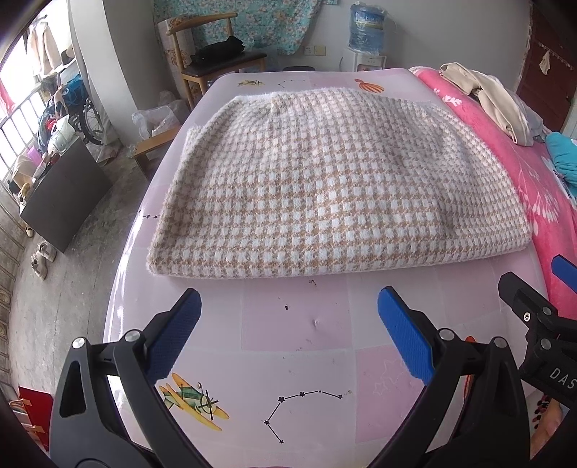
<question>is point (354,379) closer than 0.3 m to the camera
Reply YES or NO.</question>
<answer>YES</answer>
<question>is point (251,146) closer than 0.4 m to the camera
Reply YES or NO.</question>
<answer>YES</answer>
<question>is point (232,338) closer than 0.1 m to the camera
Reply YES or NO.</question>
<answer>NO</answer>
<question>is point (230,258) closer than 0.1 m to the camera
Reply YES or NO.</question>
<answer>NO</answer>
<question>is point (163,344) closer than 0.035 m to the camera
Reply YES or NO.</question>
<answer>NO</answer>
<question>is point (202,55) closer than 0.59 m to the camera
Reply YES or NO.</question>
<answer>NO</answer>
